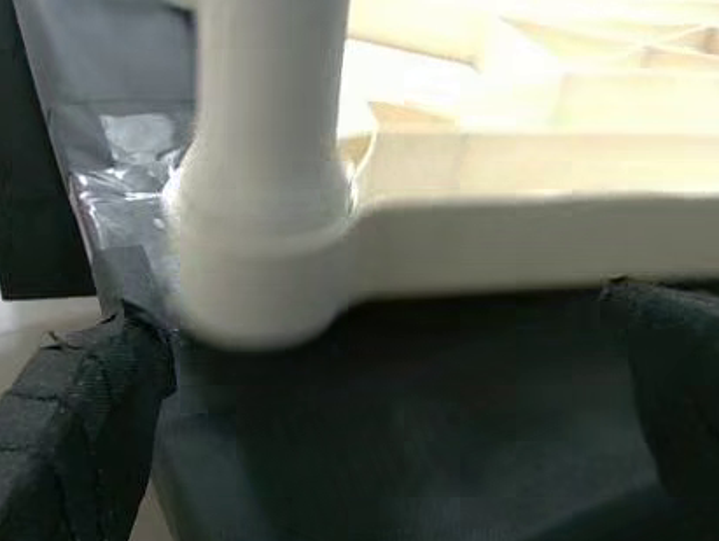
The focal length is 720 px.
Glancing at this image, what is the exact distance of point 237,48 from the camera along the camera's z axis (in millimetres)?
152

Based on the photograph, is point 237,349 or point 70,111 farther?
point 70,111

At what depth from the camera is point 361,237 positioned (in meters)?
0.199

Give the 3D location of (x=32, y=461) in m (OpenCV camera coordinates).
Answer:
(-0.030, 0.018, 0.066)

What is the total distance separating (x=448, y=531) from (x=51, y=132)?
246mm

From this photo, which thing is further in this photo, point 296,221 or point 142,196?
point 142,196

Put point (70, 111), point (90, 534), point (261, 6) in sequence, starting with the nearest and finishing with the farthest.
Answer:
point (90, 534)
point (261, 6)
point (70, 111)

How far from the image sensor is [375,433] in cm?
18.7

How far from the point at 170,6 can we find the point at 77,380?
1.504 ft

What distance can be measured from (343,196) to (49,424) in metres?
0.123

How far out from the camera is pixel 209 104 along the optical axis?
0.166m

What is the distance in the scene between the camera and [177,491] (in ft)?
0.557

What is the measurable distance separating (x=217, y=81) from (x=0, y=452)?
0.363 ft

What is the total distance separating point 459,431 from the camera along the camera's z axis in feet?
0.627

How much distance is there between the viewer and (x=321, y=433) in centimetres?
18.4

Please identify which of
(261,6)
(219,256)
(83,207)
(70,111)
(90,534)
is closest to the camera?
(90,534)

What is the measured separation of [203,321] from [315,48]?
0.081 meters

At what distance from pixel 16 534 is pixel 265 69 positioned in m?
0.113

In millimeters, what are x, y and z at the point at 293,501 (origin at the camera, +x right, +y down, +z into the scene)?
(-15, 54, 166)

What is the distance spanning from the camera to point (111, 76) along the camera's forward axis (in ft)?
1.194

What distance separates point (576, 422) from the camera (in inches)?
7.84

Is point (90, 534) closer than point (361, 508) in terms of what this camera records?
Yes

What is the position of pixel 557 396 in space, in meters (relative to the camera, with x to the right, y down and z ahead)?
(0.057, 0.036, 0.206)
